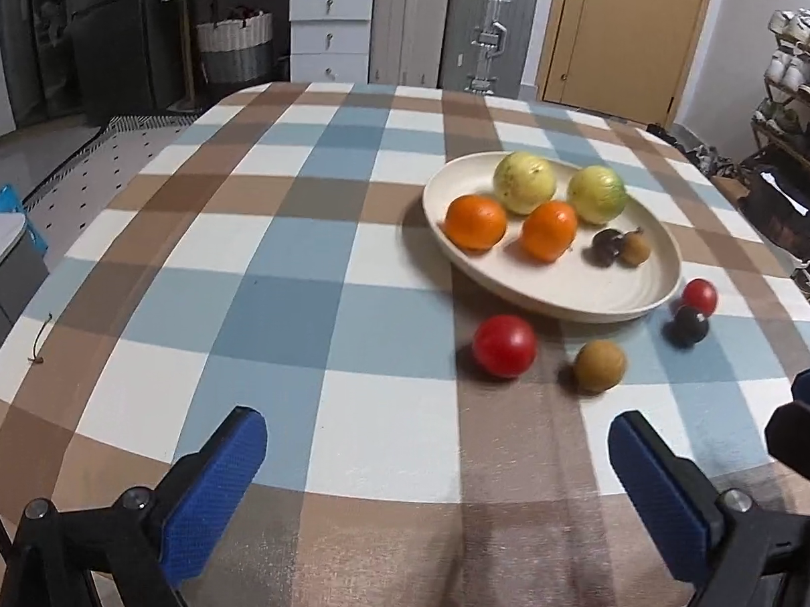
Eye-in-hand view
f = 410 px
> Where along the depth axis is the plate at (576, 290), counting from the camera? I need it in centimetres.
26.4 cm.
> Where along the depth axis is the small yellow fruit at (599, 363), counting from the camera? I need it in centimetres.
19.6 cm.
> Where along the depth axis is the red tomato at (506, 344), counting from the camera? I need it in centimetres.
19.5 cm.
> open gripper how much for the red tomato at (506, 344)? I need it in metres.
0.032 m.
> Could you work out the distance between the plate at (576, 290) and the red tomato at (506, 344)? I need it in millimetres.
95 mm.
